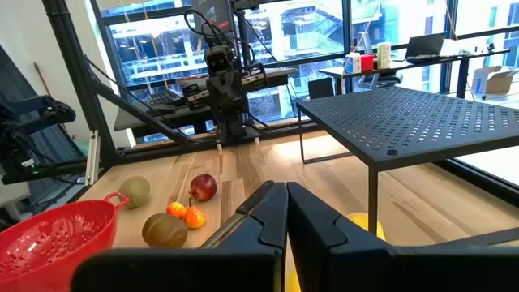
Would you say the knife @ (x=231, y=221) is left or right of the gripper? left
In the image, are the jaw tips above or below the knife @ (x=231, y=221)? above
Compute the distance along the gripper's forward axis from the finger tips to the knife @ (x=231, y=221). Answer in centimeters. about 24.6 cm
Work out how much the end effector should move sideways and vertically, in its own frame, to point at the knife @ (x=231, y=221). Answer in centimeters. left: 6.4 cm and down: 19.6 cm
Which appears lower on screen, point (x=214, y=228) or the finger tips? point (x=214, y=228)
